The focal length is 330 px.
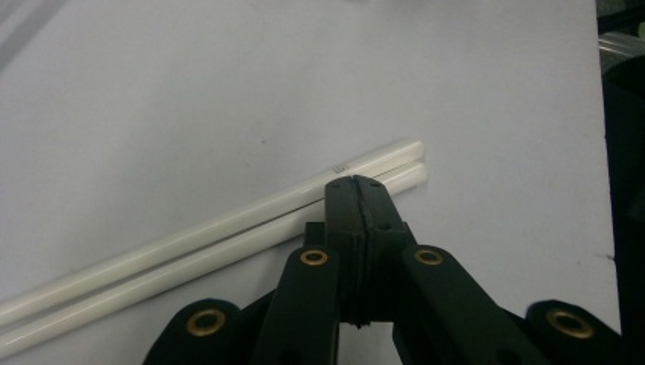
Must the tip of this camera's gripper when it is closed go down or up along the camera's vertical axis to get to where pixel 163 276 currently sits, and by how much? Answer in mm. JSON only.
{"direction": "down", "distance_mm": 22}

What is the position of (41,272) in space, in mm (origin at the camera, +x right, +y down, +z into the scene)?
(-88, 28, 103)

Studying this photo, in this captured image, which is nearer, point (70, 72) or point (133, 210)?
point (133, 210)

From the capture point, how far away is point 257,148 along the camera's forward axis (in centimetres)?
12.3

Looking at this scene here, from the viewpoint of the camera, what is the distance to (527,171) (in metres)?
0.124

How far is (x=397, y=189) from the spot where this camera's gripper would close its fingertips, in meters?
0.017

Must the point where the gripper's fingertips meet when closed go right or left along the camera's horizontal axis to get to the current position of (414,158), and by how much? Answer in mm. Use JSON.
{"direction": "right", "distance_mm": 25}

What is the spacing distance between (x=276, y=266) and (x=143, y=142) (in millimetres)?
68

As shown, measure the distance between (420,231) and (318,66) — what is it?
79 millimetres

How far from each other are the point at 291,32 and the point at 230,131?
5.5 centimetres

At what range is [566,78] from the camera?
142 millimetres

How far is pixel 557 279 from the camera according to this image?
0.359 feet

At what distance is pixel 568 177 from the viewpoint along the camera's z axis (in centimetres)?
12.4

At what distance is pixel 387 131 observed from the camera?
0.421ft

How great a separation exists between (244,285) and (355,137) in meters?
0.066

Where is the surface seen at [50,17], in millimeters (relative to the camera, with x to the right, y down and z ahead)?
(-118, -72, 142)

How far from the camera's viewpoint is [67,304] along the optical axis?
0.329 feet

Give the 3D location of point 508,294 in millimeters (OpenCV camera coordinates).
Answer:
(61, 36, 107)

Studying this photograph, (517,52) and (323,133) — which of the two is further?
(517,52)

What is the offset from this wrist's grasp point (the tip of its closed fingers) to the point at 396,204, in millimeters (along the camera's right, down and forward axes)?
(16, 0, 0)

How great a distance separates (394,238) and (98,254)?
95 mm

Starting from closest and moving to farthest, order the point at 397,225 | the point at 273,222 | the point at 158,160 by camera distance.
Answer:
1. the point at 397,225
2. the point at 273,222
3. the point at 158,160

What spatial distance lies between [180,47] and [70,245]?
0.087m

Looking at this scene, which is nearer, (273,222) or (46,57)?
(273,222)

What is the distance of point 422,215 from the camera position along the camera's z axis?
0.116 metres

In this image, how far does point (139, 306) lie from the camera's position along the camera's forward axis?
0.330 feet

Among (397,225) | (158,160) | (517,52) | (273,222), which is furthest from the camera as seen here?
(517,52)
